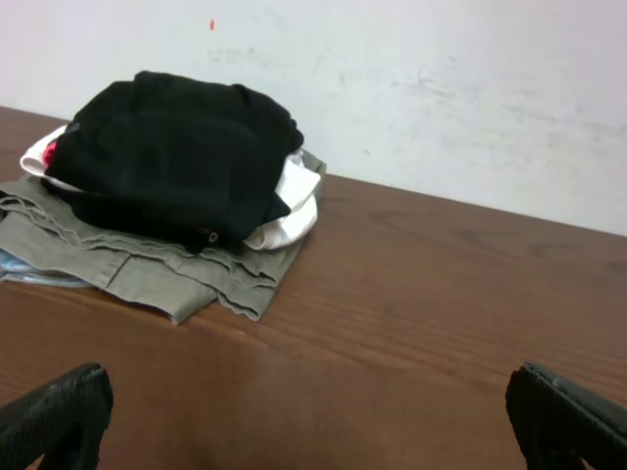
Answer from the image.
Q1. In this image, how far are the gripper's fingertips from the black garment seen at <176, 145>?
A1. 11.7 in

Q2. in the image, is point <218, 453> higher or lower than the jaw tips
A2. lower

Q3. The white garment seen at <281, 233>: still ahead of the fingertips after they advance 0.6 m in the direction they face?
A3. no

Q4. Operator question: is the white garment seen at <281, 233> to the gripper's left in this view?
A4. yes

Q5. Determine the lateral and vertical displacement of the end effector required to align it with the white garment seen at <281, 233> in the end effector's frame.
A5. left: 1.1 in, down: 3.6 in

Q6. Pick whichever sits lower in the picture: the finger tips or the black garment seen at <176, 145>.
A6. the finger tips

